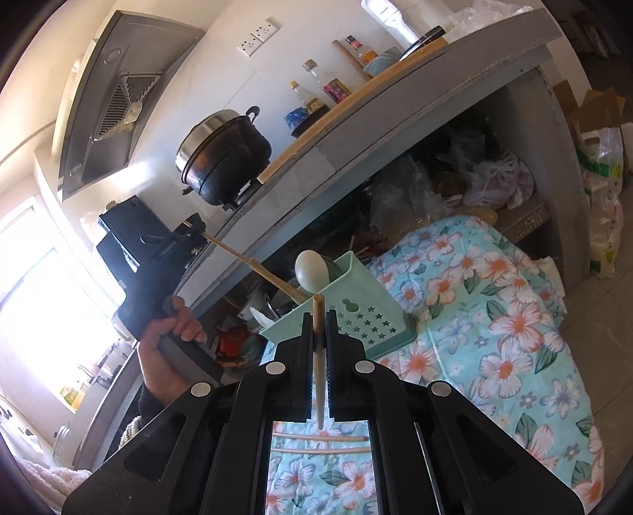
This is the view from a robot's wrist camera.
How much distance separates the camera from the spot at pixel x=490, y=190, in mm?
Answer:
It's roughly 475 millimeters from the lens.
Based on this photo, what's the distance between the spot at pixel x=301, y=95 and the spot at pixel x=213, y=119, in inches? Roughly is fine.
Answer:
Estimated: 14 inches.
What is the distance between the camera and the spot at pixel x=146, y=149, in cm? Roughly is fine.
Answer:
94 centimeters.
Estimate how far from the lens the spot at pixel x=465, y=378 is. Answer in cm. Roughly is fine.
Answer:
It's roughly 21 centimeters from the lens.
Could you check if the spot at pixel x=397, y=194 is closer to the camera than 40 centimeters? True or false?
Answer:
False
